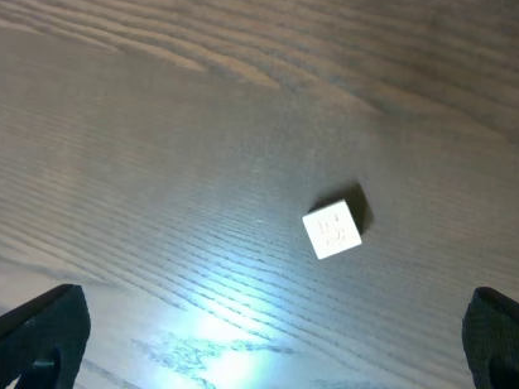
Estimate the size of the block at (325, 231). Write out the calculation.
Physical size ≈ 3.0 cm
Endpoints: (310, 238), (353, 221)
Apparent size = √((353 - 310)² + (238 - 221)²) = 46 px
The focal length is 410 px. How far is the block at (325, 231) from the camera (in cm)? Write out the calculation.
Depth = focal length · physical size / apparent size = 410 · 3.0 / 46 = 26.7 cm
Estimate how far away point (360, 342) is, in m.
0.29
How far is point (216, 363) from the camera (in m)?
0.31
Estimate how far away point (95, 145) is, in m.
0.34
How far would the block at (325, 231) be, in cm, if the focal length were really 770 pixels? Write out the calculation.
Depth = focal length · physical size / apparent size = 770 · 3.0 / 46 = 50.2 cm
